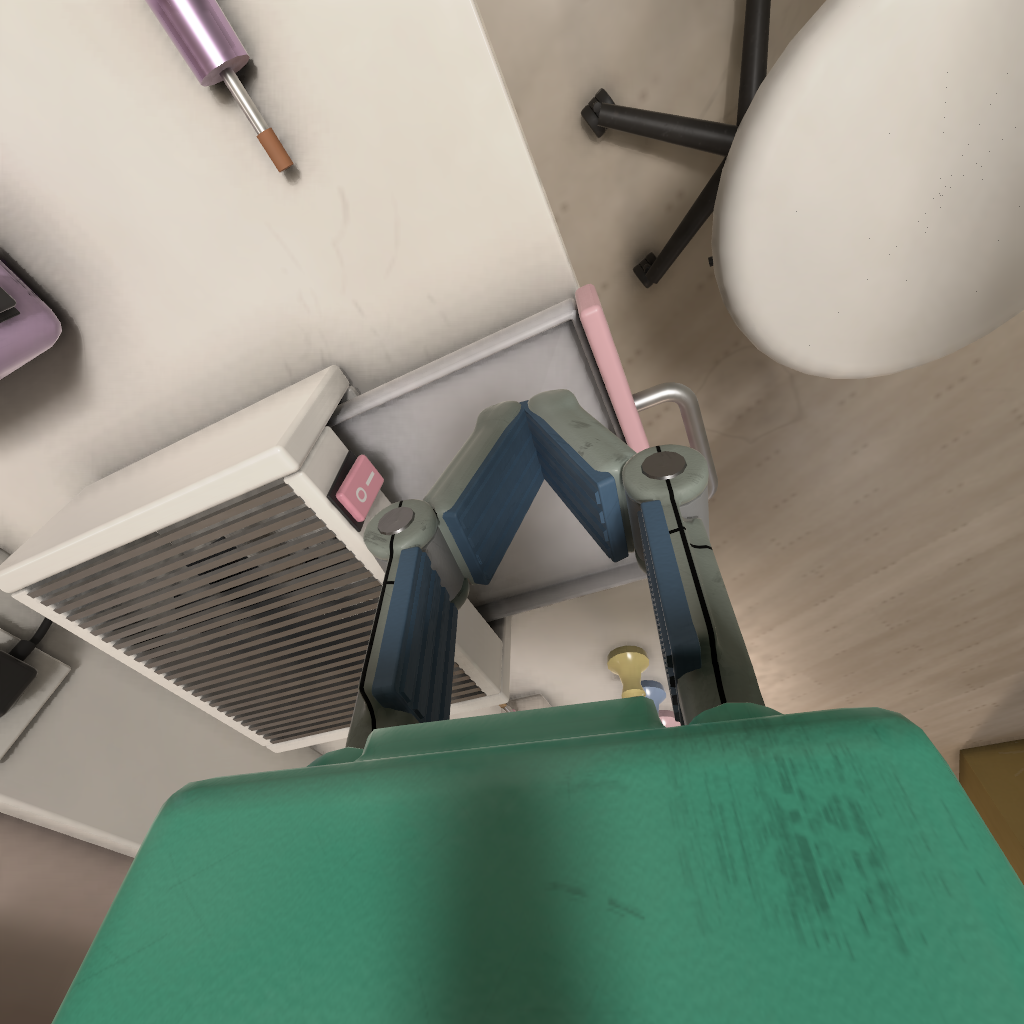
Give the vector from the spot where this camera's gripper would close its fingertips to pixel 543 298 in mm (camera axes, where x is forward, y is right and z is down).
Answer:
(142, 11, -99)

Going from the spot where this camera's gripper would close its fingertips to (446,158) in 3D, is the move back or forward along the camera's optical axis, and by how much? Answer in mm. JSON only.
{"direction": "forward", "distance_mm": 103}

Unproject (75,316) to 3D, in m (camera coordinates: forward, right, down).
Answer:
(0.281, -0.245, -0.110)

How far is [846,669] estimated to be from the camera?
181.6cm

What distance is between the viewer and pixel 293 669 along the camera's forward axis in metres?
0.336

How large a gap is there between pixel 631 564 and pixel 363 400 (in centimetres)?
21.9

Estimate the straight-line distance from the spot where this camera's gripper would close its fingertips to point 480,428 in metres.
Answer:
0.016

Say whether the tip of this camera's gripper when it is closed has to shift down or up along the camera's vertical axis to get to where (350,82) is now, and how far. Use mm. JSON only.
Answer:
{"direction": "up", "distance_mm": 168}

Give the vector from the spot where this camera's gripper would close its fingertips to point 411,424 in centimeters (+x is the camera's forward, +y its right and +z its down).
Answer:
(17.4, -6.6, -3.8)

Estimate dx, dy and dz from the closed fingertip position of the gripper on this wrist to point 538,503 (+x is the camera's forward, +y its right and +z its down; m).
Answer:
(0.212, 0.012, 0.009)

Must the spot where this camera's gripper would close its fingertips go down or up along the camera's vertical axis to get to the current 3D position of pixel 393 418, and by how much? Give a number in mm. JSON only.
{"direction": "up", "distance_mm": 41}

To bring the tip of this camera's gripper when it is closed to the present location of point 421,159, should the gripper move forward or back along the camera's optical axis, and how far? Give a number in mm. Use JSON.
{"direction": "forward", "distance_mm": 104}

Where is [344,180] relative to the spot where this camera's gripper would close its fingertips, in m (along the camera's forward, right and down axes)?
(0.110, -0.085, -0.141)

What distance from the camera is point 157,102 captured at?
8.62 inches

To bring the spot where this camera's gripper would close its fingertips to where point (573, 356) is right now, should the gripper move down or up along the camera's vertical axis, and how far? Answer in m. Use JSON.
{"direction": "up", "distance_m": 0.069}

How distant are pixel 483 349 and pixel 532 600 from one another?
0.205 meters

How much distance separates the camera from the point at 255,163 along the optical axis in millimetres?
232

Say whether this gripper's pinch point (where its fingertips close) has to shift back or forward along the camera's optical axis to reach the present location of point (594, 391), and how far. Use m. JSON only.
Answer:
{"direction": "forward", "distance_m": 0.157}

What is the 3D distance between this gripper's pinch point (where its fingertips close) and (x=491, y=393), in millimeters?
169

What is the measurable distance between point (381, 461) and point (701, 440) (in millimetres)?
193
